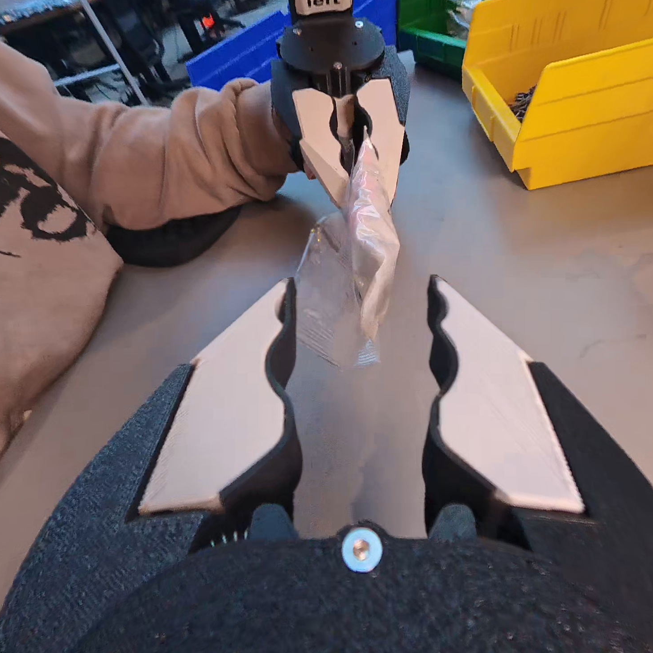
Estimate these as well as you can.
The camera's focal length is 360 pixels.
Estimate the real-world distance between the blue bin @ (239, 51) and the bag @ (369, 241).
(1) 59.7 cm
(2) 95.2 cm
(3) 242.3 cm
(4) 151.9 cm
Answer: 1
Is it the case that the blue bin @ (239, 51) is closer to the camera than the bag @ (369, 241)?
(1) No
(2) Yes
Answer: 1
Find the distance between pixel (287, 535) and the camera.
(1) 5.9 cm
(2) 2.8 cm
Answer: 1
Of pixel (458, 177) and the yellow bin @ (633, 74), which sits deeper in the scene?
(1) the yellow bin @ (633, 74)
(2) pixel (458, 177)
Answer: 2
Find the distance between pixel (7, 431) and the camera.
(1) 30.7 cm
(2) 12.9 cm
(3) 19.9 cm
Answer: 1
